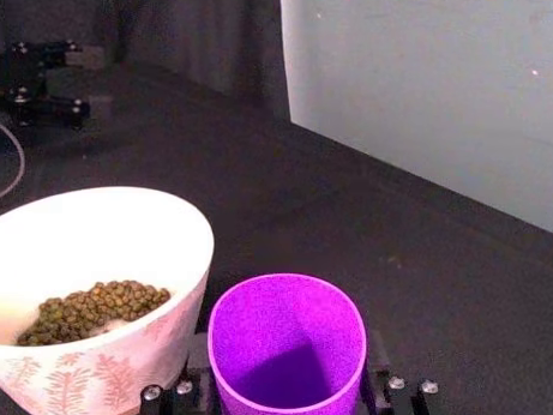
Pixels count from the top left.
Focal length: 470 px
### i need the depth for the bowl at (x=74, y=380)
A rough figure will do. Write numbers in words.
nineteen centimetres

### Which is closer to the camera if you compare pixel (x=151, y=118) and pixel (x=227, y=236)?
pixel (x=227, y=236)

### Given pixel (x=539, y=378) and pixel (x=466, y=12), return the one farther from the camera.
pixel (x=466, y=12)

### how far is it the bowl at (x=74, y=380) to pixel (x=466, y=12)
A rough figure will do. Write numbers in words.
sixty-seven centimetres

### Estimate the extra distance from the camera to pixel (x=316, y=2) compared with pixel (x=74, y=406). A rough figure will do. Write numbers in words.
sixty-five centimetres

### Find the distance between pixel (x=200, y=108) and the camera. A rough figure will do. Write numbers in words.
sixty-three centimetres

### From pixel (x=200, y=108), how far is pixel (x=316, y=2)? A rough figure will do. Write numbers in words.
thirty-eight centimetres

